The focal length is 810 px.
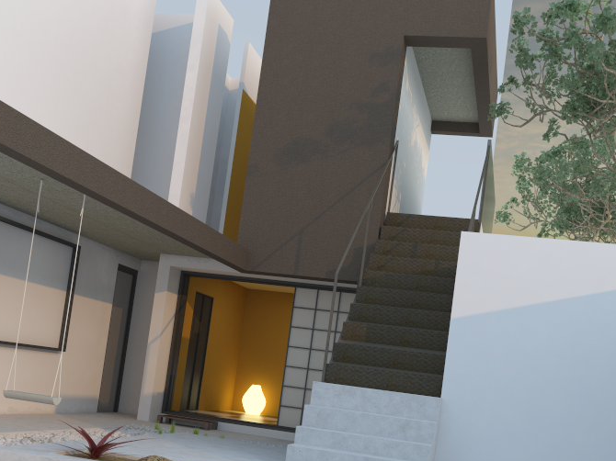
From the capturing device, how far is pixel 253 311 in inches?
534

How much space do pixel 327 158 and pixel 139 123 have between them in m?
3.41

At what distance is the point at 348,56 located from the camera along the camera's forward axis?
33.8ft

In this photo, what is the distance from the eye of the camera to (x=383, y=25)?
1027cm

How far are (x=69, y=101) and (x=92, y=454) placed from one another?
17.0 ft

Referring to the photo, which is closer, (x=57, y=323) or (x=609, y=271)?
(x=609, y=271)

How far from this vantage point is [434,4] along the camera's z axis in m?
10.2

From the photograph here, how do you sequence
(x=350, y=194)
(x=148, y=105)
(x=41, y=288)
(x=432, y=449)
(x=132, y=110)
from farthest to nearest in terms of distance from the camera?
1. (x=148, y=105)
2. (x=132, y=110)
3. (x=350, y=194)
4. (x=41, y=288)
5. (x=432, y=449)

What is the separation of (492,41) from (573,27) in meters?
1.51

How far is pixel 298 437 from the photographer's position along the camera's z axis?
676 centimetres

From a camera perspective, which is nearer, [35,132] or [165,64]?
[35,132]

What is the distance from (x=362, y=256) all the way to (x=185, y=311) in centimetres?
333

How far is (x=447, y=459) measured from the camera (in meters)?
6.95

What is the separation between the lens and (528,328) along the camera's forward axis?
703 cm

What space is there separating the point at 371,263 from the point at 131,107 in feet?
13.5

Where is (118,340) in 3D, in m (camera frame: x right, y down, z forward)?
(-2.63, 1.52, 11.21)

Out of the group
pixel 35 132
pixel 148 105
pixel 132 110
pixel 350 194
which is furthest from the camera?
pixel 148 105

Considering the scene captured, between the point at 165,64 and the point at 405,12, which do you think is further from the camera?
the point at 165,64

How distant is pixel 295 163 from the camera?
10178mm

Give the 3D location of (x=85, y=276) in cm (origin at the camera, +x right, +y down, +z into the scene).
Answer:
(-278, 58, 1019)

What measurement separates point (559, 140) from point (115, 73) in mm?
14153

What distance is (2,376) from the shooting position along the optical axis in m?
8.64

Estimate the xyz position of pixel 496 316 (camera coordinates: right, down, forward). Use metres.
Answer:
(1.66, 0.76, 7.12)
